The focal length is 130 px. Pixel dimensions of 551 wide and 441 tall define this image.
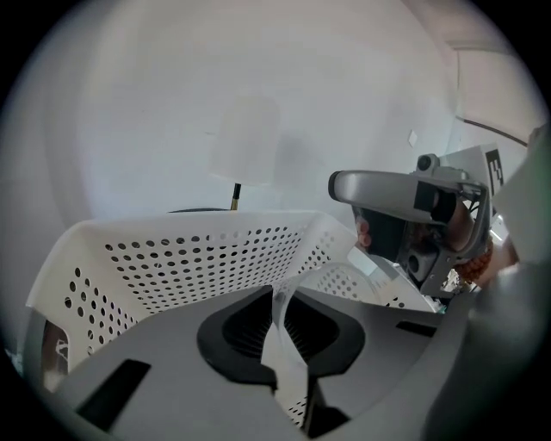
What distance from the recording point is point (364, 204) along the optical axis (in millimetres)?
83

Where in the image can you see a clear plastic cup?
[281,308]

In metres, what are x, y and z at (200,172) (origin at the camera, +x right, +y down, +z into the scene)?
(-0.289, -0.183, 0.439)

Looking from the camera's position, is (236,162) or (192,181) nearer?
(236,162)

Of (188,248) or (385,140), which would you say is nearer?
(188,248)

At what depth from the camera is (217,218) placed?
125 mm

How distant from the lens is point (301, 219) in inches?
7.83

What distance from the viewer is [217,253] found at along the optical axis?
148mm

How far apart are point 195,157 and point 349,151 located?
2.144 feet

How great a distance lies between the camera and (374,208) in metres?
0.08

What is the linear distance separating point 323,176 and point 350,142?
8.13 inches

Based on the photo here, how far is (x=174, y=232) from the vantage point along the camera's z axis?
0.353ft

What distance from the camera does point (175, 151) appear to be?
37.1 cm

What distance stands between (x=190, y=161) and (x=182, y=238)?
43.6cm

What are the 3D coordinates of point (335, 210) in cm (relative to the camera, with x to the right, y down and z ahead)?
(33.0, -5.5, 68.7)

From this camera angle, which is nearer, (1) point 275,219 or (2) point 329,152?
(1) point 275,219

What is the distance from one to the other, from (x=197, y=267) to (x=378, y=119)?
86.6cm

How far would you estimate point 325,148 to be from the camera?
48.9 cm
